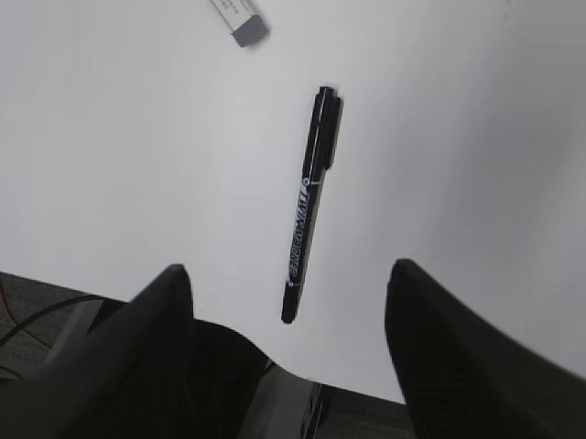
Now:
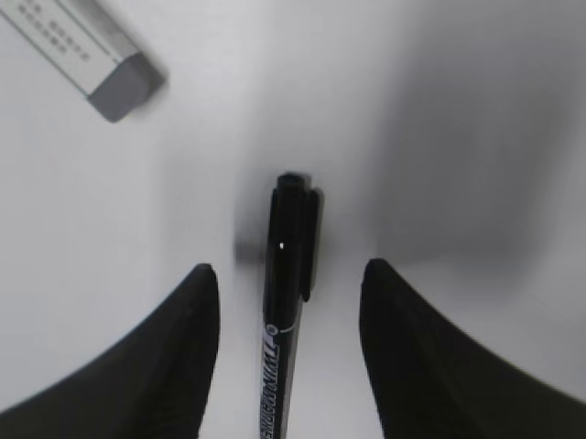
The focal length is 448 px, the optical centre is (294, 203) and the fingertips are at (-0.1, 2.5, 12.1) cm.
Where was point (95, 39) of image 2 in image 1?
[243, 3]
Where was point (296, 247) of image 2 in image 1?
[325, 131]
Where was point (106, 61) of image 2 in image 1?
[246, 14]
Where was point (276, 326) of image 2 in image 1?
[309, 178]
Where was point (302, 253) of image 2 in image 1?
[328, 134]
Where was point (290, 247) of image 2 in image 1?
[322, 127]
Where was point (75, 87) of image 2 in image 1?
[228, 26]
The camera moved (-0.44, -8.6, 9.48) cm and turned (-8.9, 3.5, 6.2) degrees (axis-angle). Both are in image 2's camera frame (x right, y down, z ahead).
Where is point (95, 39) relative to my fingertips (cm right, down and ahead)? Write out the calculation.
In image 1: (243, 3)
Lens distortion: small
With the camera's turn undone = (243, 3) rotated by (8.9, -3.5, -6.2) degrees = (182, -81)
Shift in y = -81 - 39 = -120 px
Pixels from centre = -81 - 203 = -284 px
Depth = (focal length * move down - pixels from centre * move ahead) / shift = (448 * (-8.6) - (-284) * 9.48) / (-120) = (-3852.8 - (-2692.32)) / (-120) = -1160.48 / (-120) = 9.7 cm
Right of the camera = (x - centre x) * depth / focal length = (95 - 294) * 9.7 / 448 = -4.3 cm
Down from the camera = (y - centre y) * depth / focal length = (39 - 203) * 9.7 / 448 = -3.6 cm
Offset = (right, down, depth) - fingertips = (-4.3, -3.6, 9.7) - (-0.1, 2.5, 12.1) = (-4.2, -6.1, -2.4) cm
Between the fingers? no
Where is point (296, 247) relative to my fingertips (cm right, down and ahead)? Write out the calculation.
In image 1: (325, 131)
Lens distortion: small
With the camera's turn undone = (325, 131) rotated by (8.9, -3.5, -6.2) degrees = (286, 56)
Shift in y = 56 - 247 = -191 px
Pixels from centre = 56 - 203 = -147 px
Depth = (focal length * move down - pixels from centre * move ahead) / shift = (448 * (-8.6) - (-147) * 9.48) / (-191) = (-3852.8 - (-1393.56)) / (-191) = -2459.24 / (-191) = 12.9 cm
Right of the camera = (x - centre x) * depth / focal length = (296 - 294) * 12.9 / 448 = 0.1 cm
Down from the camera = (y - centre y) * depth / focal length = (247 - 203) * 12.9 / 448 = 1.3 cm
Offset = (right, down, depth) - fingertips = (0.1, 1.3, 12.9) - (-0.1, 2.5, 12.1) = (0.2, -1.2, 0.8) cm
Between the fingers? maybe
